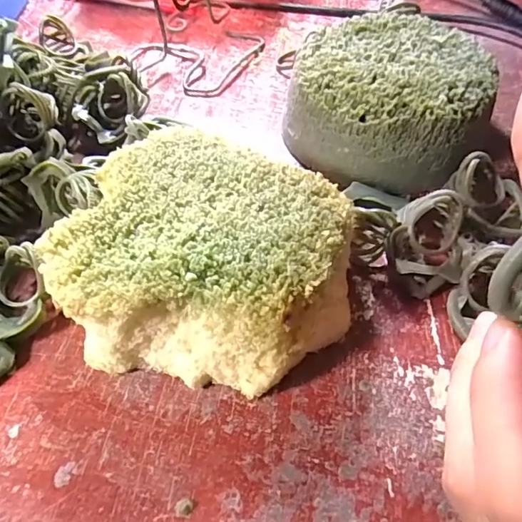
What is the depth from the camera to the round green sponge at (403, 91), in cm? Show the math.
Edges: (285, 102), (495, 102)
Actual span parallel to the image plane ≈ 11.3 cm
Span in pixels = 495 - 285 = 210 px
Focal length ≈ 450 px
Depth = focal length * actual span / span in pixels = 450 * 11.3 / 210 = 24.2 cm
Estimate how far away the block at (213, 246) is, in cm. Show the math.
Edges: (36, 254), (350, 254)
Actual span parallel to the image plane ≈ 12.9 cm
Span in pixels = 350 - 36 = 314 px
Depth = focal length * actual span / span in pixels = 450 * 12.9 / 314 = 18.5 cm
